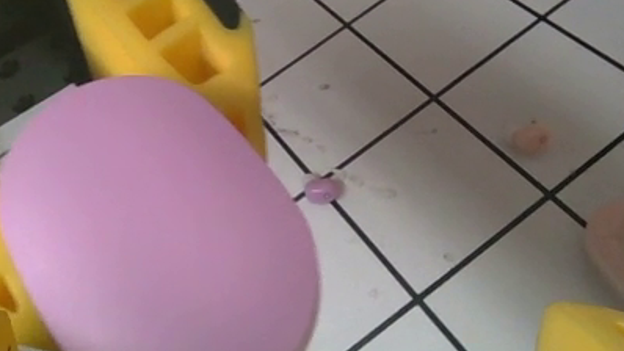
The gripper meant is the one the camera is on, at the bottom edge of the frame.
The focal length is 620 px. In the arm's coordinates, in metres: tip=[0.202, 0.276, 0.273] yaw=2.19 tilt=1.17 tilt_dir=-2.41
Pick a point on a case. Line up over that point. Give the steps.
Case: pixel (152, 246)
Spot straight below the gripper: (275, 339)
Error right in the picture ≈ -0.014 m
Error up in the picture ≈ 0.008 m
Picture right, in the arm's axes = (cos(yaw), sin(yaw)) = (cos(2.19), sin(2.19)) = (-0.580, 0.814)
Picture up, in the arm's axes = (-sin(yaw), cos(yaw)) = (-0.814, -0.580)
Move = error right * picture right + error up * picture up = -0.014 * (-0.580, 0.814) + 0.008 * (-0.814, -0.580) = (0.002, -0.016) m
Target = tip + move = (0.202, 0.276) + (0.002, -0.016) = (0.204, 0.260) m
Length of the move = sqrt(0.002^2 + (-0.016)^2) = 0.016 m
Lined up already (within 0.02 m)? 0.016 < 0.02, so yes
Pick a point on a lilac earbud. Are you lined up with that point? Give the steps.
Lilac earbud: pixel (322, 190)
Spot straight below the gripper: (275, 339)
Error right in the picture ≈ -0.031 m, ignoring height (the point only appears right of the landing spot because of the viewpoint)
Error up in the picture ≈ 0.182 m
Picture right, in the arm's axes = (cos(yaw), sin(yaw)) = (cos(2.19), sin(2.19)) = (-0.580, 0.814)
Picture up, in the arm's axes = (-sin(yaw), cos(yaw)) = (-0.814, -0.580)
Move = error right * picture right + error up * picture up = -0.031 * (-0.580, 0.814) + 0.182 * (-0.814, -0.580) = (-0.130, -0.131) m
Target = tip + move = (0.202, 0.276) + (-0.130, -0.131) = (0.072, 0.145) m
Length of the move = sqrt((-0.130)^2 + (-0.131)^2) = 0.185 m
Lined up (within 0.02 m)? 0.185 >= 0.02, so no
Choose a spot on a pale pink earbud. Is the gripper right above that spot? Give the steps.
Pale pink earbud: pixel (529, 138)
Spot straight below the gripper: (275, 339)
Error right in the picture ≈ 0.098 m
Error up in the picture ≈ 0.195 m
Picture right, in the arm's axes = (cos(yaw), sin(yaw)) = (cos(2.19), sin(2.19)) = (-0.580, 0.814)
Picture up, in the arm's axes = (-sin(yaw), cos(yaw)) = (-0.814, -0.580)
Move = error right * picture right + error up * picture up = 0.098 * (-0.580, 0.814) + 0.195 * (-0.814, -0.580) = (-0.216, -0.033) m
Target = tip + move = (0.202, 0.276) + (-0.216, -0.033) = (-0.014, 0.243) m
Length of the move = sqrt((-0.216)^2 + (-0.033)^2) = 0.219 m
Lined up (within 0.02 m)? 0.219 >= 0.02, so no
